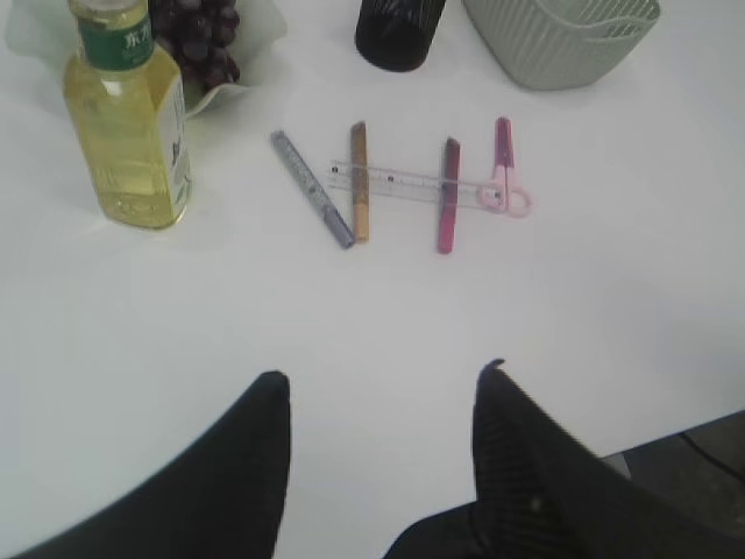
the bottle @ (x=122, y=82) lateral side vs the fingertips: left
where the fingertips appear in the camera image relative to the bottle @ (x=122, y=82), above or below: below
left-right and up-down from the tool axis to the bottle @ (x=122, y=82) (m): left by 0.15 and up by 0.05
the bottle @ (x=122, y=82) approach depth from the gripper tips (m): 0.25
